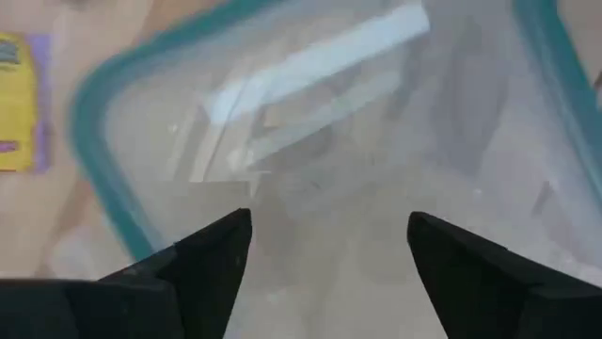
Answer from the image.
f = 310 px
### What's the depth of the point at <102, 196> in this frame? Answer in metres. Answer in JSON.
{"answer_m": 0.180}

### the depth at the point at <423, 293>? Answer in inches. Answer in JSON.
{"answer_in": 7.4}

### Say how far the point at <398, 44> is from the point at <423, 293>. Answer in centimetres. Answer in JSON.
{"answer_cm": 15.3}

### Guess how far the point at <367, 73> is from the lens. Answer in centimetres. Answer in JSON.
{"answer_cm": 18.1}

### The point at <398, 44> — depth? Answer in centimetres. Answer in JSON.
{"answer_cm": 18.1}

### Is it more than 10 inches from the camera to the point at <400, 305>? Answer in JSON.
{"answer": false}

